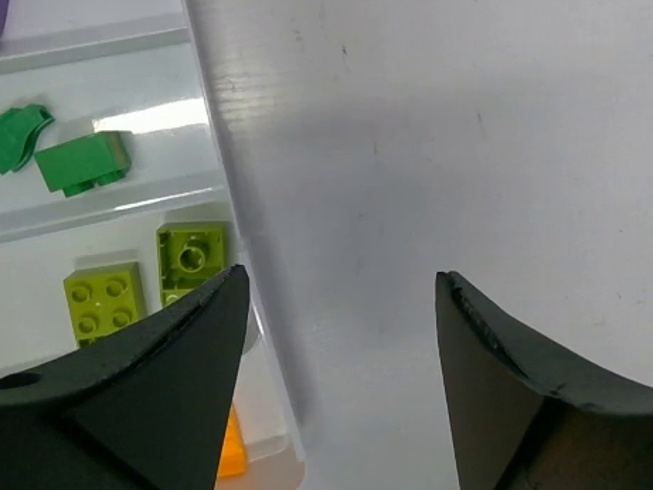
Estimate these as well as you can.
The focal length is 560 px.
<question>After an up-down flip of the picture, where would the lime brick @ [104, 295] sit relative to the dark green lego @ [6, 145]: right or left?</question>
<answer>Right</answer>
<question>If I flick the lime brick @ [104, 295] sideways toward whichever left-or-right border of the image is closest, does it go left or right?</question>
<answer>Left</answer>
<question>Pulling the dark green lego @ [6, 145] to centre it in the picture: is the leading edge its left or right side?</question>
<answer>Right</answer>
